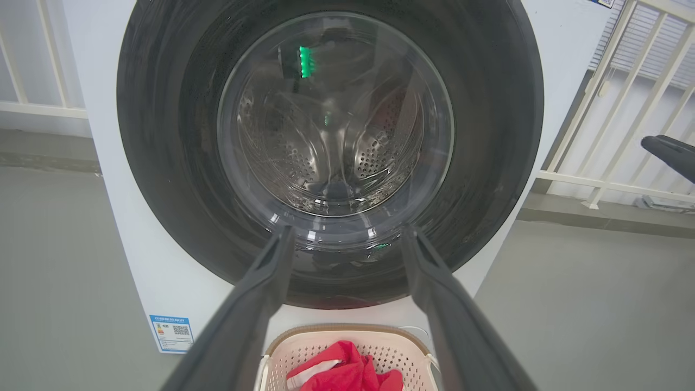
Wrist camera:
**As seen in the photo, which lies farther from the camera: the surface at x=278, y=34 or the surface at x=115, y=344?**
surface at x=115, y=344

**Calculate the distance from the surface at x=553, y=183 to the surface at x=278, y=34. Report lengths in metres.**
1.692

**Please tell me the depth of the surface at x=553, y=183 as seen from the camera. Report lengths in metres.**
1.455

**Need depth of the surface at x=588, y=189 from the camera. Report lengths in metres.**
1.461

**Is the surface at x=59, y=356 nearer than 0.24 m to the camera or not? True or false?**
False

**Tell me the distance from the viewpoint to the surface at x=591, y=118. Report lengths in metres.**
1.284

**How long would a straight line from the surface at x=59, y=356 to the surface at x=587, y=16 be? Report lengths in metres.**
0.919

